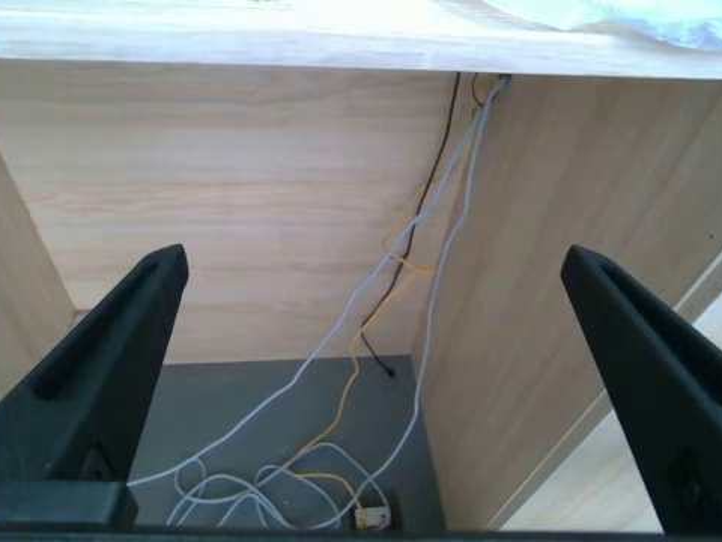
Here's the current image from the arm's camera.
I'm checking: the spot at pixel (707, 170) further than 20 cm from the camera? Answer yes or no. yes
distance the spot at pixel (435, 279) and the spot at pixel (474, 356)
[cm] No need to be exact. 21
How far away from the viewer does the spot at pixel (423, 398) sit (cm)? No need to be exact. 109
what depth is the spot at pixel (65, 30) at
[cm] No need to be exact. 20
Report the depth value at the spot at pixel (382, 97). [cm] No need to be exact. 72
Nearer to camera: the spot at pixel (474, 356), or the spot at pixel (435, 279)? spot at pixel (474, 356)
I want to know how far the spot at pixel (539, 447) is from the camera. [cm] No need to be exact. 62
Estimate the distance that separates the spot at pixel (423, 398) and the spot at pixel (65, 30). [cm] No need to be exact. 100
